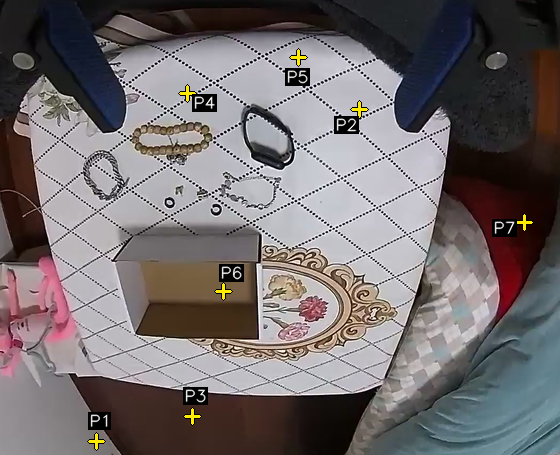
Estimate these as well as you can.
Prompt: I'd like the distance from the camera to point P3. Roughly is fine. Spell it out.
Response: one hundred twenty-six centimetres

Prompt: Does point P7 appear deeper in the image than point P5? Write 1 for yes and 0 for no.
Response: 1

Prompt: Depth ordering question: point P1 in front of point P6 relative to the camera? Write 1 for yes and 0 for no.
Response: 0

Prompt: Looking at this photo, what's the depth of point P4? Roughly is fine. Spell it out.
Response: thirty-four centimetres

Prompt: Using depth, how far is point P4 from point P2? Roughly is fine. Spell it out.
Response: twenty centimetres

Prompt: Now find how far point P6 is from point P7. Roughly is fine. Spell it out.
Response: fifty-five centimetres

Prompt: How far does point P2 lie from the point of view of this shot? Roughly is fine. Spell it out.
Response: thirty-five centimetres

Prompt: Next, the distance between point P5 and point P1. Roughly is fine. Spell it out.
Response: one hundred seventy-two centimetres

